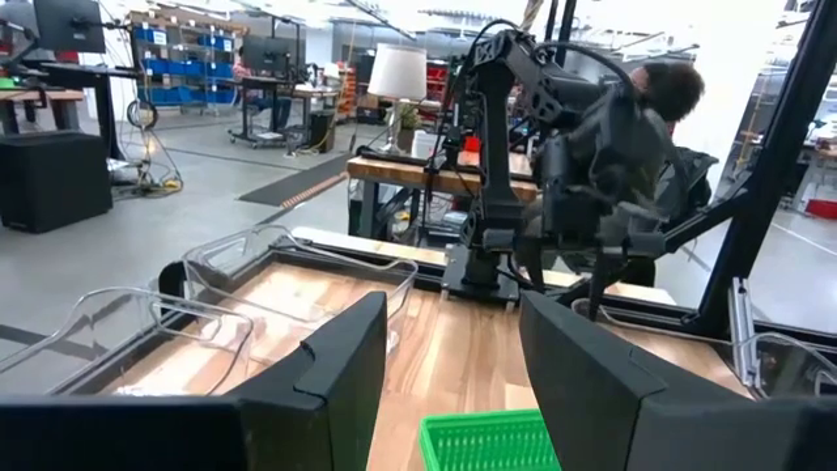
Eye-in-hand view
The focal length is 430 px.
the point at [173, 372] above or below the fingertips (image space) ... below
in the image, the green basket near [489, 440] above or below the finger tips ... below
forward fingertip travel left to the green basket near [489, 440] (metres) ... 0.18
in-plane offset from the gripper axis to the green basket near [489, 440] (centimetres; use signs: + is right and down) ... [5, 22]
